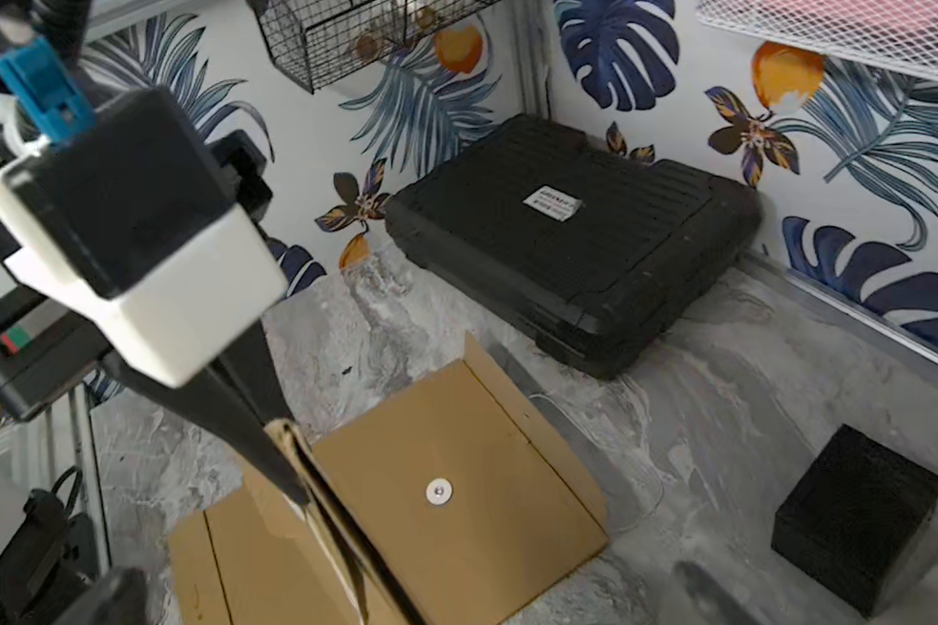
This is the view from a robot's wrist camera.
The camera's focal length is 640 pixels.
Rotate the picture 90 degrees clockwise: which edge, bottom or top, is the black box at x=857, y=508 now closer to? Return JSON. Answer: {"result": "bottom"}
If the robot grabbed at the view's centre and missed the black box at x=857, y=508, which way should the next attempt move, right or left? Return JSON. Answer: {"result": "right"}
